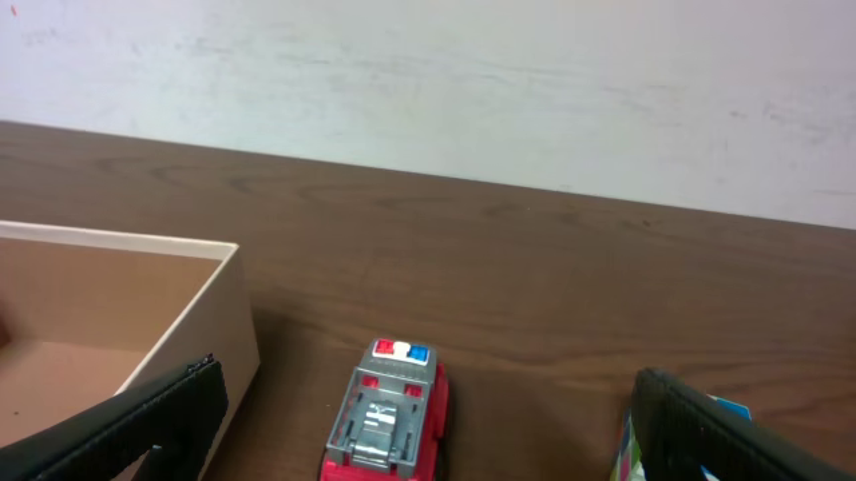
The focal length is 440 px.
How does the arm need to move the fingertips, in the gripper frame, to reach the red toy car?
Head 1.6 centimetres to the left, 8.2 centimetres down and 6.2 centimetres forward.

